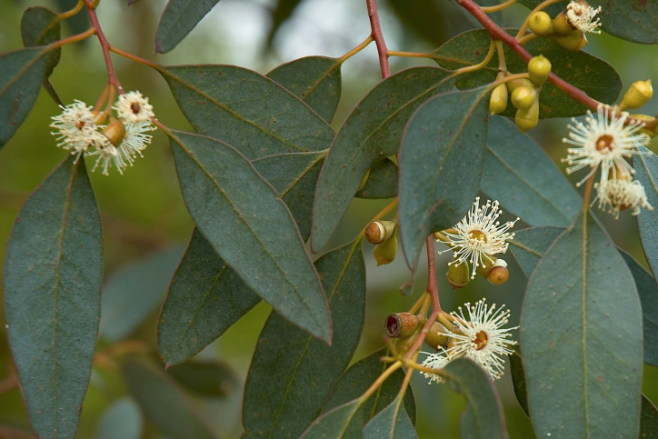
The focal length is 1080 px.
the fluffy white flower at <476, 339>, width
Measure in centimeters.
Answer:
roughly 2.0 cm
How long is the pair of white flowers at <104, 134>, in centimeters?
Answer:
roughly 2.6 cm
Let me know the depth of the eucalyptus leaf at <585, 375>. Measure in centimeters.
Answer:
roughly 24.3 cm
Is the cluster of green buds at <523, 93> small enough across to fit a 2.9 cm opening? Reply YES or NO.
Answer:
YES
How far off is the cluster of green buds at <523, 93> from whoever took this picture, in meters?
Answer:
roughly 0.257 m
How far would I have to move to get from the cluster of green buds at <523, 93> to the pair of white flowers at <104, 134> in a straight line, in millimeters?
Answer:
roughly 105 mm
